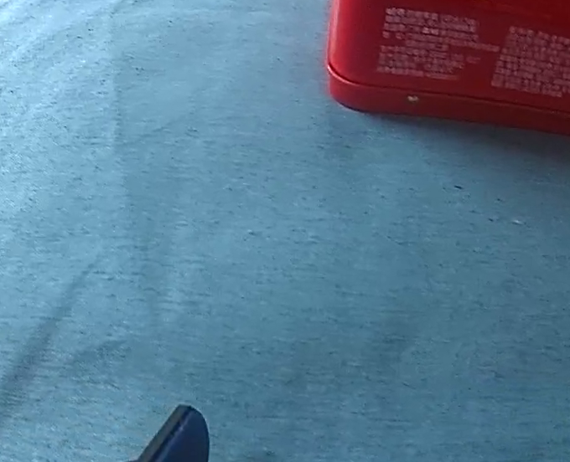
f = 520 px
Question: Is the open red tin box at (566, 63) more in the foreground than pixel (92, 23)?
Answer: yes

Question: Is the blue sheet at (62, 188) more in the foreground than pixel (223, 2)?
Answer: yes

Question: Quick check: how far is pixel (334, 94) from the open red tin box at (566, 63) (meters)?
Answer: 0.089 meters

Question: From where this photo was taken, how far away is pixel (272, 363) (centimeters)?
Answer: 13.6 centimeters

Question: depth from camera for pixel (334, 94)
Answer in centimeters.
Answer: 19.6 centimeters

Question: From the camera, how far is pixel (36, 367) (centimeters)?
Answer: 13.6 centimeters

